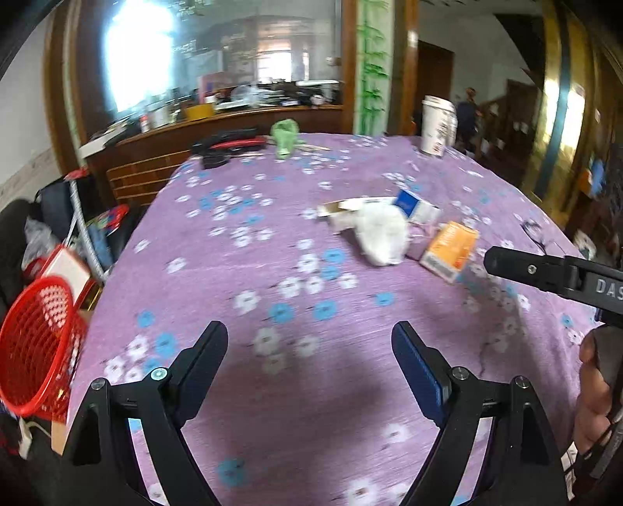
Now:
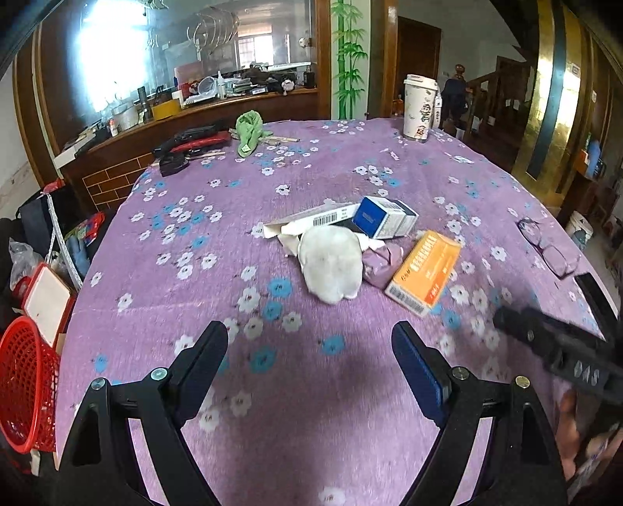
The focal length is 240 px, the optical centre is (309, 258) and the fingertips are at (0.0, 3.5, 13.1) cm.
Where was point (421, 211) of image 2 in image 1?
[441, 209]
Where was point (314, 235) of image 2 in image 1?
[369, 207]
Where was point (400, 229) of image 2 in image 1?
[428, 218]
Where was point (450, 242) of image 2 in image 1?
[468, 230]
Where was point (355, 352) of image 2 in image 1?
[403, 305]
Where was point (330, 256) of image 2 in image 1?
[384, 222]
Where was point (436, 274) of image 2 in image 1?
[459, 250]
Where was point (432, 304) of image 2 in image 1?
[460, 269]
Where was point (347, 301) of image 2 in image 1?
[393, 266]
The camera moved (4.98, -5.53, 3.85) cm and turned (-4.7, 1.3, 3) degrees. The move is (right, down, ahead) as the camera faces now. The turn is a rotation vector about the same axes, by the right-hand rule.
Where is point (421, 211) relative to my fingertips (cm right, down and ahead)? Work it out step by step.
In image 1: (441, 209)
Lens distortion: too large to triangulate
Depth ≈ 31.8 cm
Right of the camera ≈ 16.2 cm
Down from the camera ≈ -7.0 cm
From the fingertips = (right, down, depth) − fingertips = (16.2, -7.0, 31.8) − (0.0, 3.5, 13.1) = (16.2, -10.5, 18.7) cm
Between the fingers? no
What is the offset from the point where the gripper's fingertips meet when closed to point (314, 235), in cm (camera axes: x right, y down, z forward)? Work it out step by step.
In image 1: (369, 207)
Lens distortion: small
With the camera's turn undone = (369, 207) rotated by (4.7, -1.3, -3) degrees = (361, 183)
Shift in y = 183 − 235 = -52 px
Pixels from centre = 183 − 258 = -75 px
Depth = (focal length × move down − pixels from centre × move ahead) / shift = (240 × (-5.53) − (-75) × 3.85) / (-52) = (-1327.2 − (-288.75)) / (-52) = -1038.45 / (-52) = 20.0 cm
Right of the camera = (x − centre x) × depth / focal length = (314 − 309) × 20.0 / 240 = 0.4 cm
Down from the camera = (y − centre y) × depth / focal length = (235 − 258) × 20.0 / 240 = -1.9 cm
From the fingertips = (right, down, depth) − fingertips = (0.4, -1.9, 20.0) − (0.0, 3.5, 13.1) = (0.4, -5.4, 6.9) cm
Between the fingers? no
